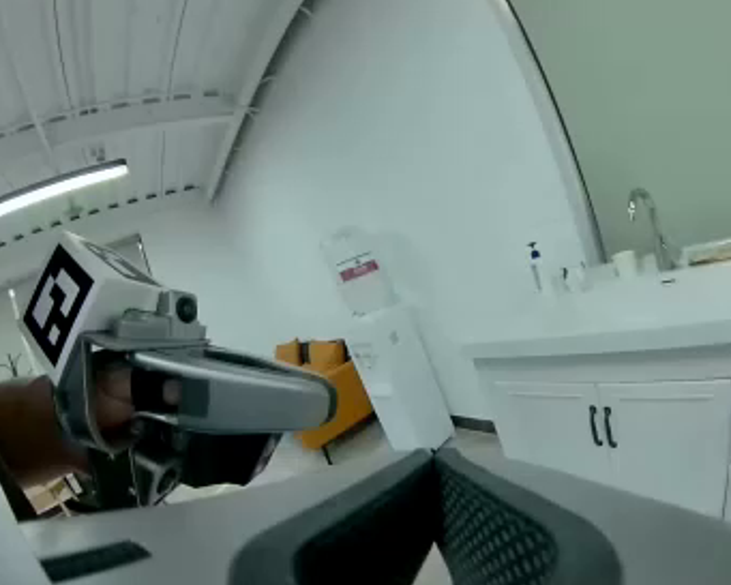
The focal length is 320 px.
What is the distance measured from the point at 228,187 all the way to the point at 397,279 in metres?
2.944

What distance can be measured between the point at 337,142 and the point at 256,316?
2.999 metres

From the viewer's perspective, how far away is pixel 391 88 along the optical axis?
4.613 feet

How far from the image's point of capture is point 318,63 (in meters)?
1.788

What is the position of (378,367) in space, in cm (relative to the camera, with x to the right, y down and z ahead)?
(6.0, 38.9, 165.7)

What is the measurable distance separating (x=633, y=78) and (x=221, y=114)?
9.685 feet

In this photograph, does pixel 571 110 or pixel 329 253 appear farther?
pixel 329 253

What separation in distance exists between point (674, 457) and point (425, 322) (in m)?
1.315

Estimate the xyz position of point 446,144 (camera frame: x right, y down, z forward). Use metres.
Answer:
(0.324, -0.630, 1.261)

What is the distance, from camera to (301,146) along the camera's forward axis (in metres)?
2.199

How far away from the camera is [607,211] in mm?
953

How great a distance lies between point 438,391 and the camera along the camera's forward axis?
5.808 ft

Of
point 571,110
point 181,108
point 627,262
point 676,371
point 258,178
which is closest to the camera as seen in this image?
point 676,371

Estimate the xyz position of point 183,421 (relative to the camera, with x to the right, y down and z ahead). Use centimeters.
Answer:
(-8.4, 5.6, 13.6)

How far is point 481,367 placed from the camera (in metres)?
0.858

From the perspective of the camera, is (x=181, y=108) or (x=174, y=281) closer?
(x=181, y=108)

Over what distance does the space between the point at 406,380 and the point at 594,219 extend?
3.924 feet

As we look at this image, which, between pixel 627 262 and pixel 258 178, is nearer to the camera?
pixel 627 262

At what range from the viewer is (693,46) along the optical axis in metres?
0.530

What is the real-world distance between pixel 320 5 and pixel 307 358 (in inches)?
105.14

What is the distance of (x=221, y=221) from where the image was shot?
4265mm

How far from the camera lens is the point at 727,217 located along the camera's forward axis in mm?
617

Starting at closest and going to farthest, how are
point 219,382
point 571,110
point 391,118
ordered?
point 219,382 < point 571,110 < point 391,118
